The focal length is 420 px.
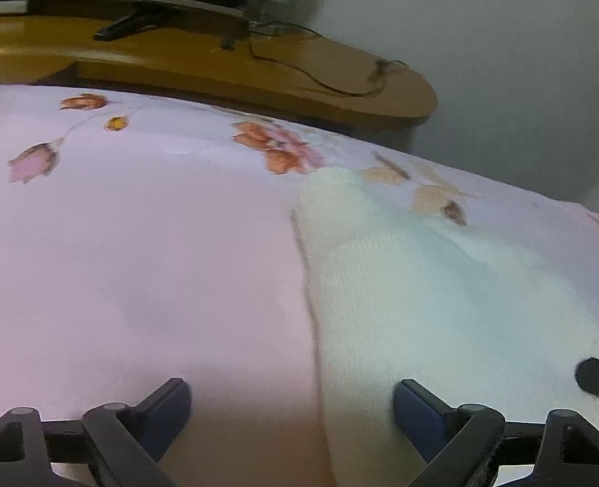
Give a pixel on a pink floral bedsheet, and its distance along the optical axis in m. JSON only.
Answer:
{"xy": [70, 263], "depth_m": 0.172}

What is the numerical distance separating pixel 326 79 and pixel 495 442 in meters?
0.710

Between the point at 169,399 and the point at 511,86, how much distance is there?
1.265 meters

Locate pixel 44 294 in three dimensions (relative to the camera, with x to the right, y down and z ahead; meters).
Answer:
(-0.110, 0.019, 0.157)

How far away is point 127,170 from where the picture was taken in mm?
231

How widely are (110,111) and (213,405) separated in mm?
223

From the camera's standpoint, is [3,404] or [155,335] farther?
[155,335]

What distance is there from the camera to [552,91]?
1.075 m

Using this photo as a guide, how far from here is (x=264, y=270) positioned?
0.215 metres

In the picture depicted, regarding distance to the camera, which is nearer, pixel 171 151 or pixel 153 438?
pixel 153 438

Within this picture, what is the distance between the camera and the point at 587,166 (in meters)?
1.304

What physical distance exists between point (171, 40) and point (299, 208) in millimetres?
524

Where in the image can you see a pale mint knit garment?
(432,302)

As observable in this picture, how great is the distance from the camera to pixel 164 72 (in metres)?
0.531

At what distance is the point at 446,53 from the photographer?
3.241 feet

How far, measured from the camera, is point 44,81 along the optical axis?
457 mm

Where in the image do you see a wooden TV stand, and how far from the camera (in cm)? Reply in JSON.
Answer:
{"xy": [192, 62], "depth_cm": 57.4}

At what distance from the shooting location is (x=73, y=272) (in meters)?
0.170

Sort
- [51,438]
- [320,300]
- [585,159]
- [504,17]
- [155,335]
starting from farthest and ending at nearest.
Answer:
1. [585,159]
2. [504,17]
3. [320,300]
4. [155,335]
5. [51,438]

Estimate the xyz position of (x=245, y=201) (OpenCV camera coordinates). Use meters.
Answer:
(-0.032, -0.025, 0.249)
